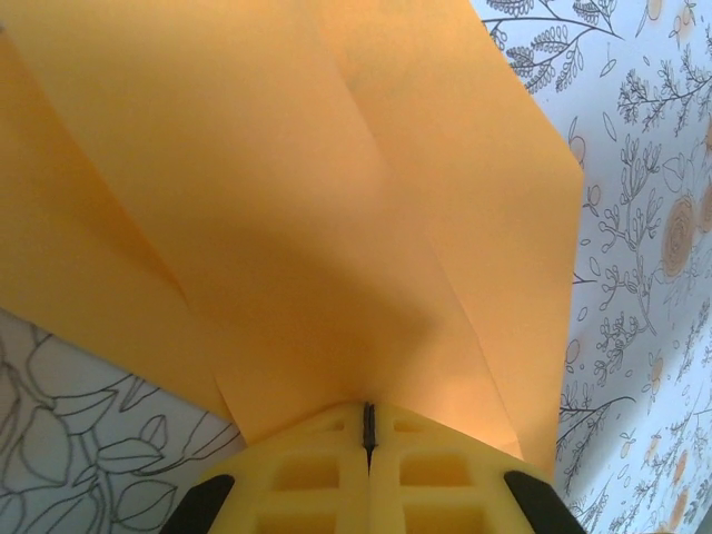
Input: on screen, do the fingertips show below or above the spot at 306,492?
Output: above
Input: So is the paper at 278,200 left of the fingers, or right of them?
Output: left
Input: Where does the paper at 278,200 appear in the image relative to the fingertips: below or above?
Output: above
